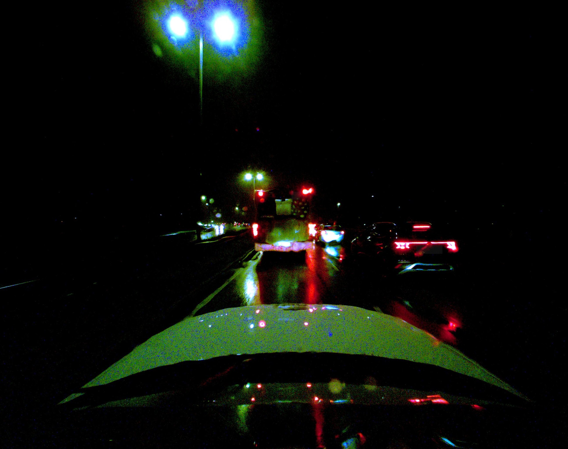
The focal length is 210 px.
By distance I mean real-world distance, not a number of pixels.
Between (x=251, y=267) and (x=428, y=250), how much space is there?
541 cm

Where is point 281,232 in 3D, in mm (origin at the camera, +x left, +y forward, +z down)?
(276, 8881, 375)

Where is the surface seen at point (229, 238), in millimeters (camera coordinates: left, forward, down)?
(3931, 14239, 1006)

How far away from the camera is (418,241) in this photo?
515cm

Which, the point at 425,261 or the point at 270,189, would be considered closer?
the point at 425,261

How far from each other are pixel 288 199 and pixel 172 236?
88.2 ft

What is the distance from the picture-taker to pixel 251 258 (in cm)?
966

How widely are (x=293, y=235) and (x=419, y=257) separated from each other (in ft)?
15.7

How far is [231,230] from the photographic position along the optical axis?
62.2ft

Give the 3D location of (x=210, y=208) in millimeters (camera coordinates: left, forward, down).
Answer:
(23622, 64529, -4383)

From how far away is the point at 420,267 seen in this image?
4985 mm

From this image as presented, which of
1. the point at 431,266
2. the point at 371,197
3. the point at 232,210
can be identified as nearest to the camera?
the point at 431,266

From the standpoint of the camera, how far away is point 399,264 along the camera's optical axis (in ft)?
16.7

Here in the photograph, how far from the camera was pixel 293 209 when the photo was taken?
8.88m

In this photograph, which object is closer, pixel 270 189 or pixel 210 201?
pixel 270 189

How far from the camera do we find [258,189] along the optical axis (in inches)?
354

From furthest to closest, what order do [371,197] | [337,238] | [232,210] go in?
[232,210] > [371,197] > [337,238]

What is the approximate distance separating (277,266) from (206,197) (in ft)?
220

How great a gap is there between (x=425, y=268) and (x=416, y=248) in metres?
0.48

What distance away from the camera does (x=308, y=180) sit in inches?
2015

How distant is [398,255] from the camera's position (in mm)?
5200

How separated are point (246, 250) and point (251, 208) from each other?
3.69 m

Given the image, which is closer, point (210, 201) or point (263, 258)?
point (263, 258)
